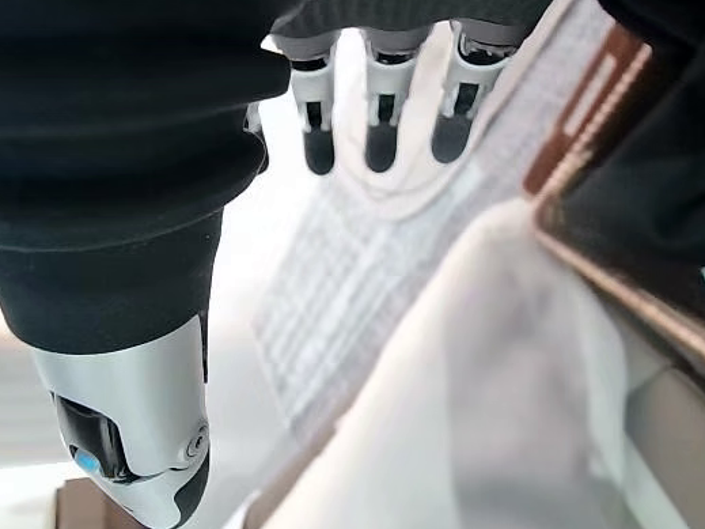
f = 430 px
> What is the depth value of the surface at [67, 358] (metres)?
I'd estimate 0.074 m.
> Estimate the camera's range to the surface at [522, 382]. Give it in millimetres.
Roughly 299 mm from the viewpoint.
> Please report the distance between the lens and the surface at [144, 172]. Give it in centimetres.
Roughly 5.9 cm from the viewpoint.
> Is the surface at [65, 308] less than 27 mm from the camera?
no
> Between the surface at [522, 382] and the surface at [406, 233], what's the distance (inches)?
roughly 20.6 in
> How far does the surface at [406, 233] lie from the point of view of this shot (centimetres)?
Close to 80.2 cm.
